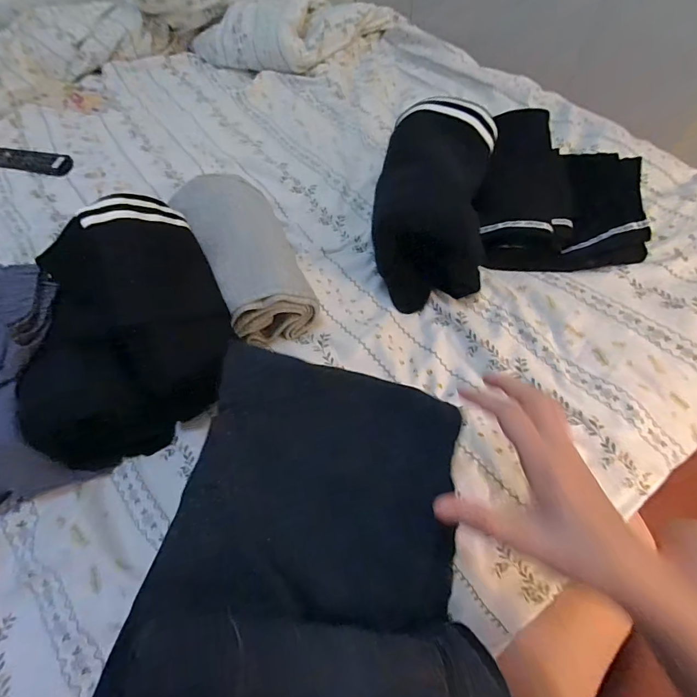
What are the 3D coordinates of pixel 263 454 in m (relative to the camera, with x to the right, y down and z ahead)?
(-0.070, 0.088, 0.321)

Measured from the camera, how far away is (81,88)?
85.0cm

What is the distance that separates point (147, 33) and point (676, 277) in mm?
1147

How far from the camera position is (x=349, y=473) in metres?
0.33

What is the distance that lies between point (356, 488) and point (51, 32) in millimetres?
1142

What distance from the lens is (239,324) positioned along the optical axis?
0.45 meters

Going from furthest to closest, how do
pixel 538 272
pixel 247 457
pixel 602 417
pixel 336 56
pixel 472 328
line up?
pixel 336 56, pixel 538 272, pixel 472 328, pixel 602 417, pixel 247 457

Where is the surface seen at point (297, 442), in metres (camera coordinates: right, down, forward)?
(-0.043, 0.080, 0.331)

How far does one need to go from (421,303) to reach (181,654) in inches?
16.40

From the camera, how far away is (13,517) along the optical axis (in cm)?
38.3

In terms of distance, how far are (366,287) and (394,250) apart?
75 millimetres

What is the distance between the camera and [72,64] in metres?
0.86

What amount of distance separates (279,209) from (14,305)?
362 millimetres

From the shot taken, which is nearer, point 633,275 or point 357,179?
point 633,275

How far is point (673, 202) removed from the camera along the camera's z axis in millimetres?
557

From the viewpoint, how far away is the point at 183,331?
0.44 m

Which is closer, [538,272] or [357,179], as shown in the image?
[538,272]

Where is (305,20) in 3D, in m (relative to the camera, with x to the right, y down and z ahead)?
(-0.090, -0.680, 0.807)

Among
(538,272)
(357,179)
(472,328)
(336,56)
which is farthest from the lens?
(336,56)

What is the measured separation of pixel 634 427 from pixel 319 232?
1.543 feet

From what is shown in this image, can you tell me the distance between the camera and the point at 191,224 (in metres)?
0.51

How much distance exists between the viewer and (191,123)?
755mm
